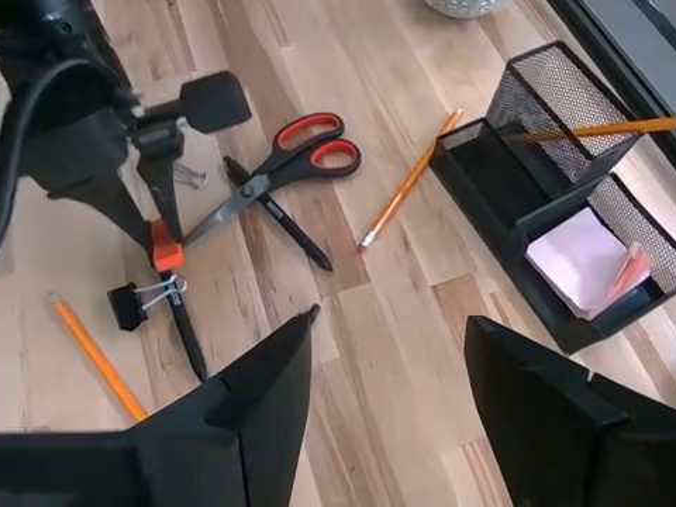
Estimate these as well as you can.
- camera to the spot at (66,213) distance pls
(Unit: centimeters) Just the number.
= 38.7
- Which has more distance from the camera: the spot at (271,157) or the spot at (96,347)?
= spot at (271,157)
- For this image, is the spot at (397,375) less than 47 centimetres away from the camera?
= Yes
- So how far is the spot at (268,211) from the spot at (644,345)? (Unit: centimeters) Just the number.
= 32.2
